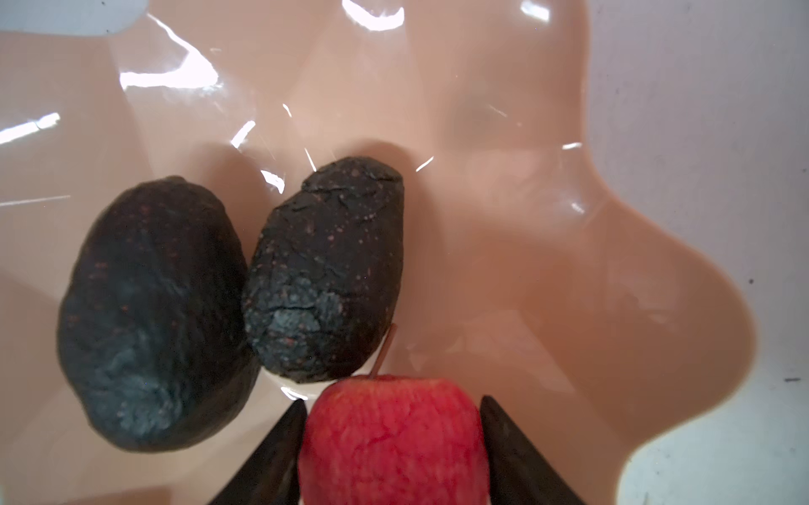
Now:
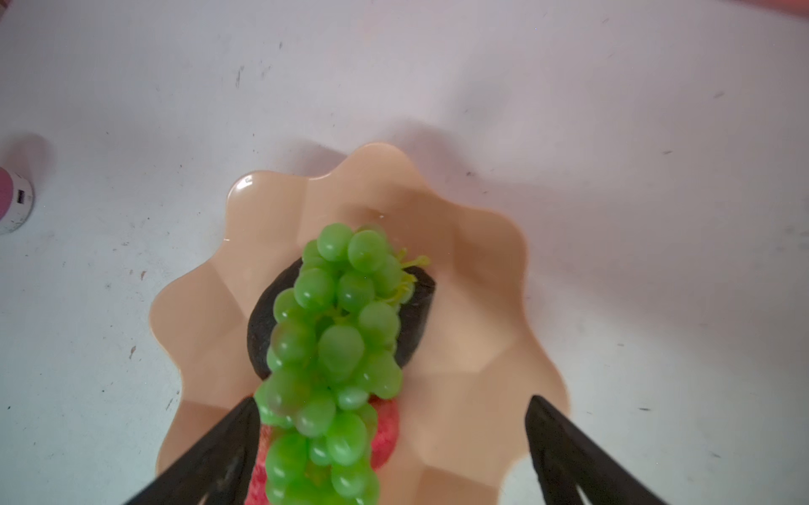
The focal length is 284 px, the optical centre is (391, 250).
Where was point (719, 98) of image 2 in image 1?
out of view
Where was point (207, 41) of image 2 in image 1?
out of view
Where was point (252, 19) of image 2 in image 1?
out of view
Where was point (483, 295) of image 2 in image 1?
[507, 227]
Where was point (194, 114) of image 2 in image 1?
out of view
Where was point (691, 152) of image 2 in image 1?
out of view
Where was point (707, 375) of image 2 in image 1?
out of view
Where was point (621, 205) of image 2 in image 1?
[727, 47]
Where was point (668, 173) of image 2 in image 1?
out of view
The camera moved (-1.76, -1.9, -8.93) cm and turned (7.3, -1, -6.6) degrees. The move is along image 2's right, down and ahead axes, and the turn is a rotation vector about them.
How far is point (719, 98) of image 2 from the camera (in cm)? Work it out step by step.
Same point in image 1: out of view, so can't triangulate
Estimated depth ≈ 23.5 cm
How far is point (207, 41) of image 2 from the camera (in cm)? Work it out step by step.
Same point in image 1: out of view, so can't triangulate
Estimated depth ≈ 29.0 cm
